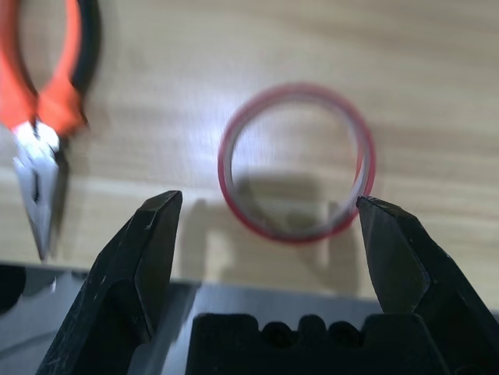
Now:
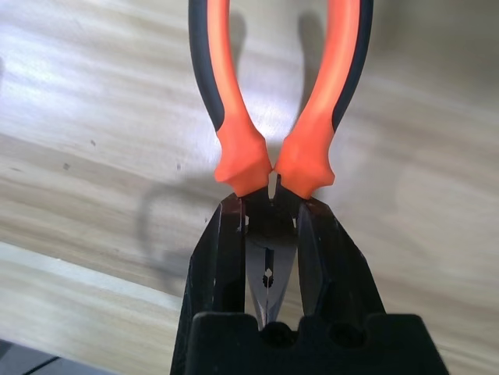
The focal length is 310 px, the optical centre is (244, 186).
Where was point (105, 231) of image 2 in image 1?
out of view
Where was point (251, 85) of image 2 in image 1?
out of view
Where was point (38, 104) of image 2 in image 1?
out of view
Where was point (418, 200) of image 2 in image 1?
[214, 60]
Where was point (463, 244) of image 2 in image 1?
[261, 92]
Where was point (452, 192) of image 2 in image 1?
[242, 49]
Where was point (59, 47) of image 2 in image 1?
out of view
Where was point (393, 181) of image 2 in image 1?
[189, 48]
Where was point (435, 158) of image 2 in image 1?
[221, 22]
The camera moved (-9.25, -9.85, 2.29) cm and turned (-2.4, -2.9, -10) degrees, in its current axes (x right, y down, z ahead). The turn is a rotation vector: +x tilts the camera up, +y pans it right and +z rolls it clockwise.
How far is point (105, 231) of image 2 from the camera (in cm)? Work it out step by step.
In image 1: out of view, so can't triangulate
Depth ≈ 17.3 cm
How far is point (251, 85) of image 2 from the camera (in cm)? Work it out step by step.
In image 1: out of view, so can't triangulate
Depth ≈ 16.9 cm
